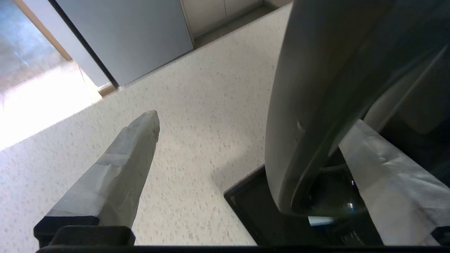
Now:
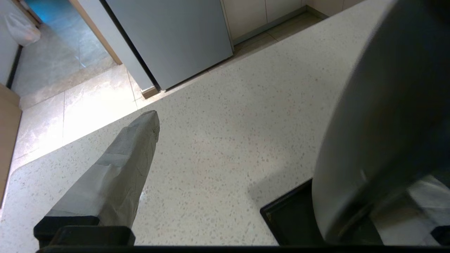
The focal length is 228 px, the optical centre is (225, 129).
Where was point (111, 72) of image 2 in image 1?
[60, 69]
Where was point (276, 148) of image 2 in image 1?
[237, 133]
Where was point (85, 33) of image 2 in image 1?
[24, 25]
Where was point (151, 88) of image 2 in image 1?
[108, 84]
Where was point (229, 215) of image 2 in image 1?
[194, 203]
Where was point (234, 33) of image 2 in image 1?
[193, 26]
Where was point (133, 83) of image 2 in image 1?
[86, 80]
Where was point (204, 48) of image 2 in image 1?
[162, 41]
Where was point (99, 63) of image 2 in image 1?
[45, 59]
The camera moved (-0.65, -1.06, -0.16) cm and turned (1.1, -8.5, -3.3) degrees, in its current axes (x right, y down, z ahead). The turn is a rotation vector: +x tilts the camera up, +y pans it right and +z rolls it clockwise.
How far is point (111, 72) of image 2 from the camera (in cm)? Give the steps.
Same point in image 1: (60, 69)
Lens distortion: small
Corrected for the turn = (60, 69) rotated by (-1.1, 8.5, 3.3) degrees = (111, 71)
Disparity in y = 71 - 72 = -1 px, too small to triangulate
Estimated depth ≈ 208.0 cm
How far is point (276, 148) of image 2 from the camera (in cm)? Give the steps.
Same point in image 1: (237, 133)
Lens distortion: small
Corrected for the turn = (237, 133) rotated by (-1.1, 8.5, 3.3) degrees = (271, 139)
Disparity in y = 139 - 148 = -9 px, too small to triangulate
Estimated depth ≈ 28.5 cm
